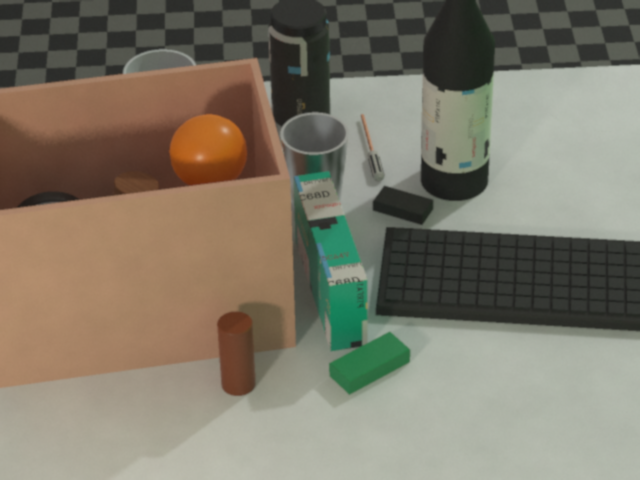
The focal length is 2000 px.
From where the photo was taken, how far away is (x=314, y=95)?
2269mm

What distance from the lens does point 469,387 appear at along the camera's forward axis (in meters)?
1.984

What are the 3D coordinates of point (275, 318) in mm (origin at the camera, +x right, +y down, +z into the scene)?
(-45, 79, 2001)

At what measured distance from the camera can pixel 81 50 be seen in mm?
3742

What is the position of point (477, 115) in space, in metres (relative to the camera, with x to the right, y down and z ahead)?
(0.168, -0.133, 2.134)

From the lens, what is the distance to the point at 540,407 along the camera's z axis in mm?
1961

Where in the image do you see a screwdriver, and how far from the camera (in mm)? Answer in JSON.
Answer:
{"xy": [373, 156], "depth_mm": 2247}

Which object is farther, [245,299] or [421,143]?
[421,143]

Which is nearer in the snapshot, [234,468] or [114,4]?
[234,468]

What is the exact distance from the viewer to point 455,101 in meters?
2.115

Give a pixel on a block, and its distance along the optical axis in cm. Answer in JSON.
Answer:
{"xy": [369, 362], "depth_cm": 198.5}

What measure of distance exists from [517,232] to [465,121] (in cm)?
13.5

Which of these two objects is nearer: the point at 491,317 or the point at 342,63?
the point at 491,317

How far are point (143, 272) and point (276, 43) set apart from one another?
16.09 inches

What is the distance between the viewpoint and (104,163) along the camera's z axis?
208.0cm

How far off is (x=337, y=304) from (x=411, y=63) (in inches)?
69.23

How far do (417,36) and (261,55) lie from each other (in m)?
0.298

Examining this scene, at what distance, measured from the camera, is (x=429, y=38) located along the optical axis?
2099 millimetres

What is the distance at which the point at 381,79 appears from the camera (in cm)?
237.9
